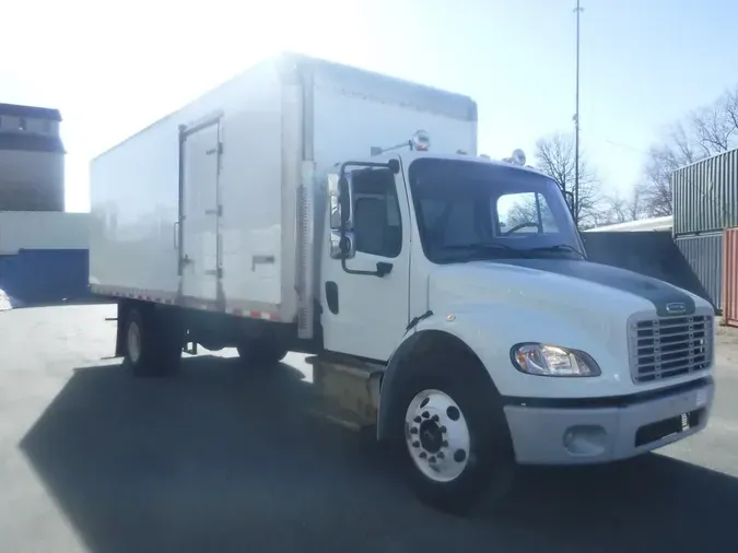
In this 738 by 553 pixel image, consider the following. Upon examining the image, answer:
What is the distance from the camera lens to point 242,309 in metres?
6.66

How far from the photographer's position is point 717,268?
19484mm

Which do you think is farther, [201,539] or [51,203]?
[51,203]

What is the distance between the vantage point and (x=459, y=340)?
14.5 feet

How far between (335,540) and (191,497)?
1336mm

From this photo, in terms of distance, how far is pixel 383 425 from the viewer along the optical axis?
4871mm

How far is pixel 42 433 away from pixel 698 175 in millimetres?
20622

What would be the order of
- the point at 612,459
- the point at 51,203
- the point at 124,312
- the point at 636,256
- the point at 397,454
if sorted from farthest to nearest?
the point at 51,203, the point at 636,256, the point at 124,312, the point at 397,454, the point at 612,459

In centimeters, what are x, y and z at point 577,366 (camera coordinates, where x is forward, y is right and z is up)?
(399, 124, -54)

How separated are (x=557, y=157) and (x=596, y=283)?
126 ft

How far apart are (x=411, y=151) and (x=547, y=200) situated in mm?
1344

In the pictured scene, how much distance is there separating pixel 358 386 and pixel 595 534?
207 centimetres

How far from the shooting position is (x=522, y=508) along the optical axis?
463 cm

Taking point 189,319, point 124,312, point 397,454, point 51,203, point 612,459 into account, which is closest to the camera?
point 612,459

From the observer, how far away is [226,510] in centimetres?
462

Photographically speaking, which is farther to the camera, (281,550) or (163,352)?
(163,352)

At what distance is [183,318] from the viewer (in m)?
9.48

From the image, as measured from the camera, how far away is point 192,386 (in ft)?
30.9

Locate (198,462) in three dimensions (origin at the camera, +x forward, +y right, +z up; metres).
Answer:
(5.73, -1.45, -1.59)

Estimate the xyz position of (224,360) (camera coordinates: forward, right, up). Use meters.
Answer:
(12.05, -2.58, -1.50)

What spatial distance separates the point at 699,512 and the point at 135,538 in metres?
3.68

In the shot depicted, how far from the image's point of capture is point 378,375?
522cm

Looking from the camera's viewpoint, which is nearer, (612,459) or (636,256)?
(612,459)
